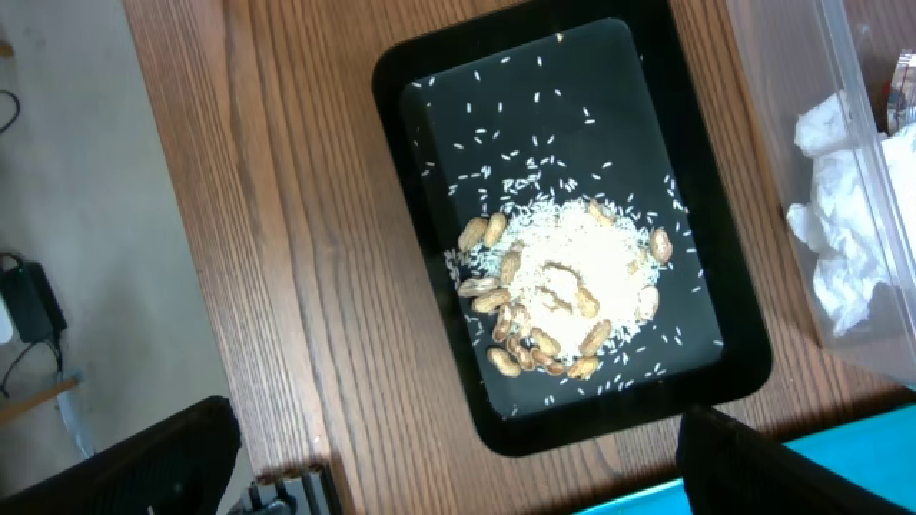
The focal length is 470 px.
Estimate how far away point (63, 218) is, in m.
1.181
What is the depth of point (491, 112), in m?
0.323
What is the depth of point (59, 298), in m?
1.191
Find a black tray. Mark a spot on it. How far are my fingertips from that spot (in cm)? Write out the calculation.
Where the fingertips would meet: at (454, 423), depth: about 9.5 cm
Black tray: at (621, 56), depth: about 31.7 cm
Forward = object depth - fingertip depth = 31.7 - 9.5 = 22.2 cm
Right of the fingertips: about 11.2 cm
Down from the fingertips: about -17.2 cm
Straight-line distance = sqrt(forward^2 + right^2 + down^2) = sqrt(22.2^2 + 11.2^2 + (-17.2)^2) = 30.2 cm
